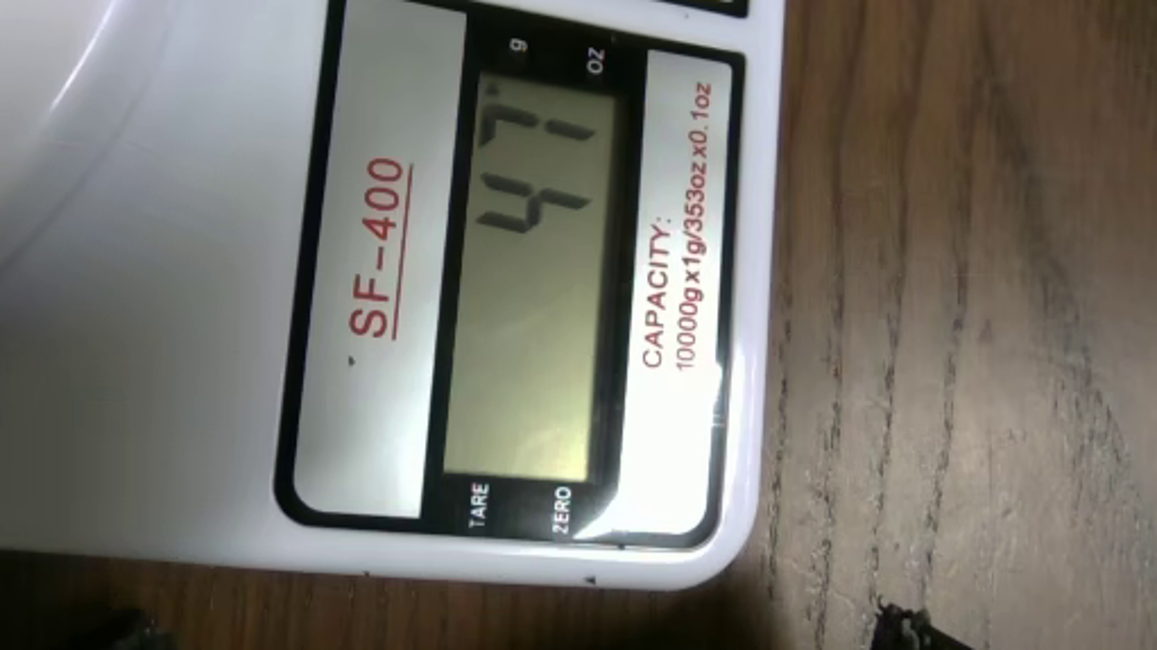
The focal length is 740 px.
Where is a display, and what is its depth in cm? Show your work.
Pixel: (537, 252)
Opposite edges: (517, 476), (554, 86)
Span in the image = sqrt((554 - 517)**2 + (476 - 86)**2) = 392 px
Physical span ~ 5.2 cm
Distance = focal length * physical span / span in the image = 740 * 5.2 / 392 = 9.8 cm
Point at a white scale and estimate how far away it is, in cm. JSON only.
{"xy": [281, 277], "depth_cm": 9.0}
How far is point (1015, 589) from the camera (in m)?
0.12
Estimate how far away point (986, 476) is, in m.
0.12
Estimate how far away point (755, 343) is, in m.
0.10
